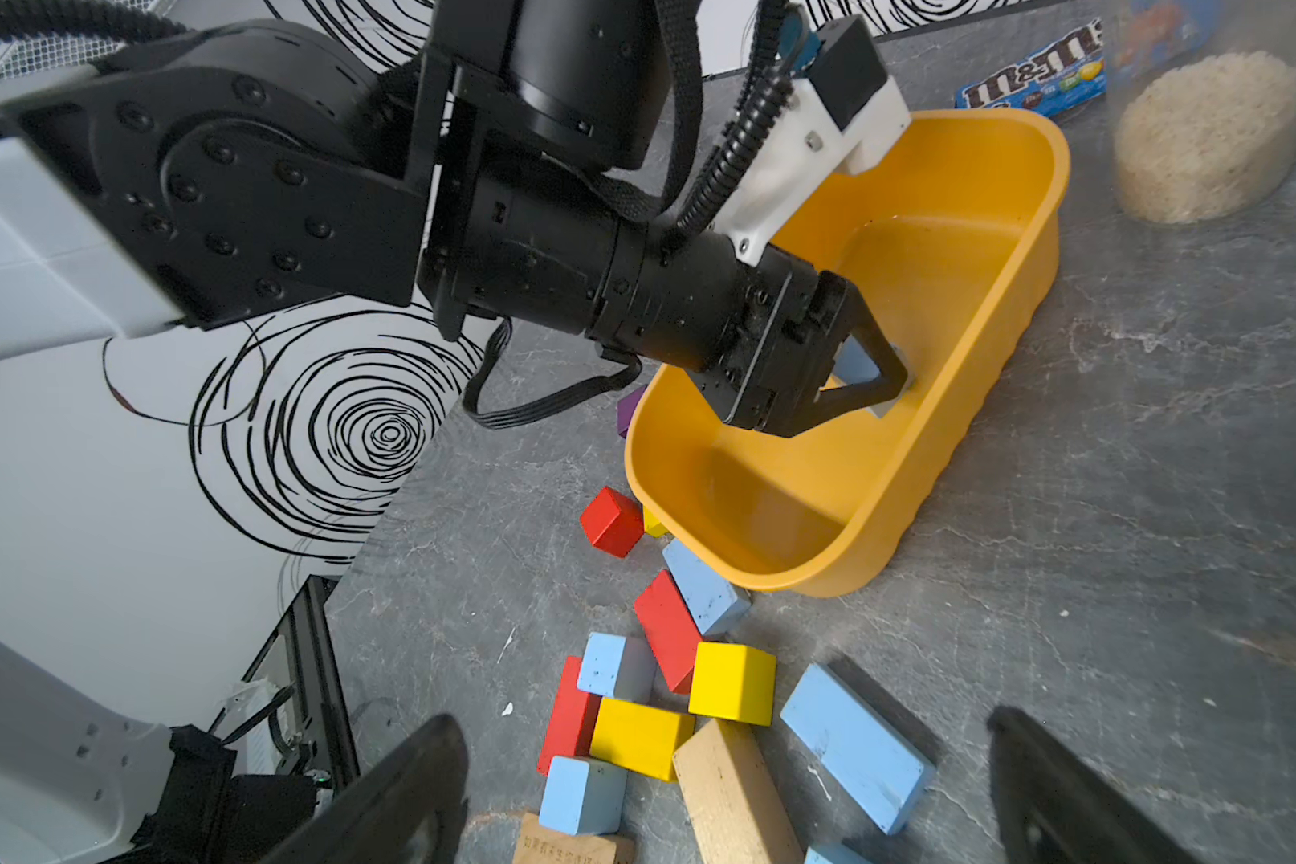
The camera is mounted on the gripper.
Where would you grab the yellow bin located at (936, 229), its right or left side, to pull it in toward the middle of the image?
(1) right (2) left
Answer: 2
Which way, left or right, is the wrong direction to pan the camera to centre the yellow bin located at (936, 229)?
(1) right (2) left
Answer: 2
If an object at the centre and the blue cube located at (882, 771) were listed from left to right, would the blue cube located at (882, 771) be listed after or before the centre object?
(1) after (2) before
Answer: 1
